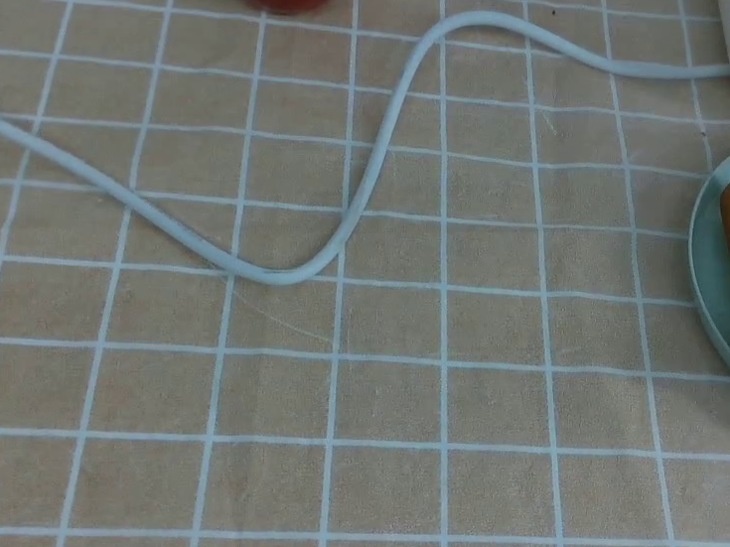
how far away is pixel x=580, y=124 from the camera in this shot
47.4 cm
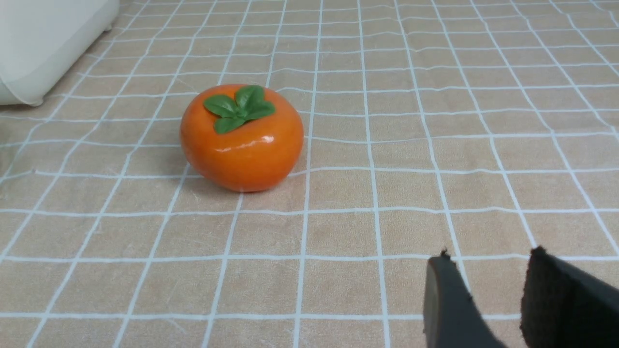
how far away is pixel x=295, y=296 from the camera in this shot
25.5 cm
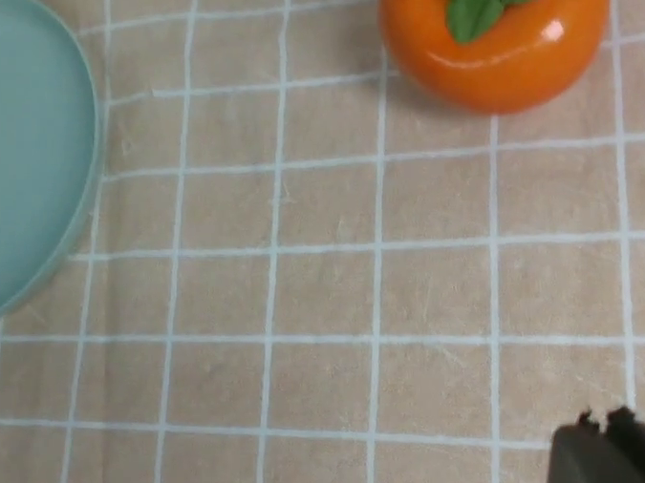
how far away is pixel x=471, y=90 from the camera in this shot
34.3 cm
